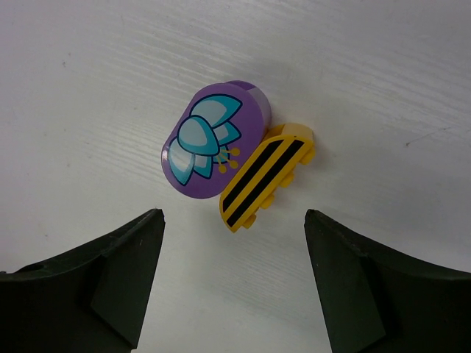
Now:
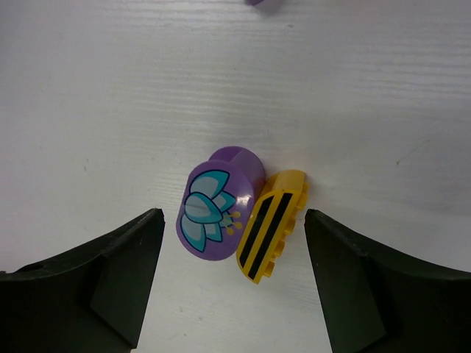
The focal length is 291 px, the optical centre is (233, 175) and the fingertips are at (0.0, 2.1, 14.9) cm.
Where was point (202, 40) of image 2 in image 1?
out of view
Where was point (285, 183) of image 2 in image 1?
[295, 132]
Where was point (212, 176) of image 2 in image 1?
[221, 102]
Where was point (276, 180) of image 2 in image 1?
[283, 129]
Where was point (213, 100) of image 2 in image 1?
[238, 23]
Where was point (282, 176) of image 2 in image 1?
[290, 127]
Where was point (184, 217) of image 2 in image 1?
[174, 142]
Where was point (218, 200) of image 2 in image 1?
[220, 130]
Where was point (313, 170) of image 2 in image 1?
[322, 130]
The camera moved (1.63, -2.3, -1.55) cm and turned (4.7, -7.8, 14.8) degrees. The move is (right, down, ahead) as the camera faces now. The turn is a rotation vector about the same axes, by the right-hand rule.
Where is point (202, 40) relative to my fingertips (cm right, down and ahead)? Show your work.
In image 1: out of view, so can't triangulate
Depth by eye ≈ 15.8 cm
Right of the camera = (x − centre x) × depth / focal length = (202 − 233) × 15.8 / 291 = -1.7 cm
Down from the camera = (y − centre y) × depth / focal length = (40 − 175) × 15.8 / 291 = -7.3 cm
From the fingertips = (right, down, depth) − fingertips = (-1.7, -7.3, 15.8) − (0.0, 2.1, 14.9) = (-1.7, -9.4, 0.9) cm
Would the fingertips close on that exact spot? no
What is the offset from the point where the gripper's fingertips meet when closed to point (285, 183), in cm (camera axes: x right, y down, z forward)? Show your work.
In image 1: (295, 132)
Lens distortion: small
Without the rotation = (295, 132) rotated by (-4.7, 7.8, -14.8) degrees = (326, 135)
Shift in y = 135 − 183 = -48 px
Pixels from centre = 135 − 175 = -40 px
Depth = (focal length × move down − pixels from centre × move ahead) / shift = (291 × (-2.3) − (-40) × (-1.55)) / (-48) = (-669.3 − 62) / (-48) = -731.3 / (-48) = 15.2 cm
Right of the camera = (x − centre x) × depth / focal length = (285 − 233) × 15.2 / 291 = 2.7 cm
Down from the camera = (y − centre y) × depth / focal length = (183 − 175) × 15.2 / 291 = 0.4 cm
From the fingertips = (right, down, depth) − fingertips = (2.7, 0.4, 15.2) − (0.0, 2.1, 14.9) = (2.7, -1.7, 0.3) cm
Would the fingertips close on that exact spot? maybe
